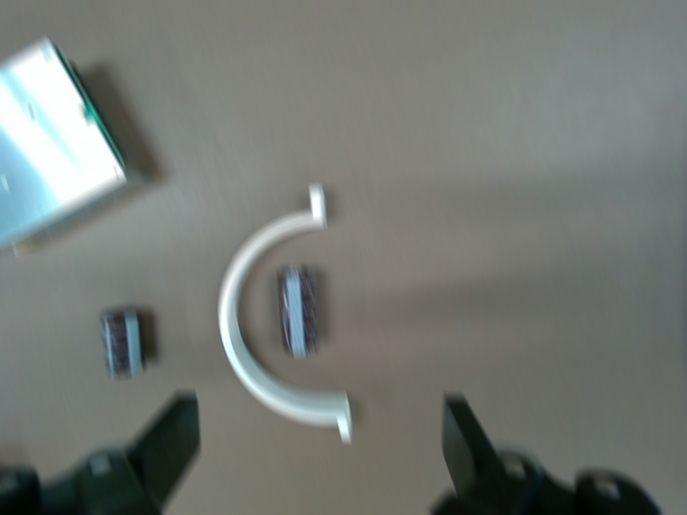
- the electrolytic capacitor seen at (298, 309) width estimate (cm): 2.8
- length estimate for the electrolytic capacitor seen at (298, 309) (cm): 6.4
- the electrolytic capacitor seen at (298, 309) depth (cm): 31.2
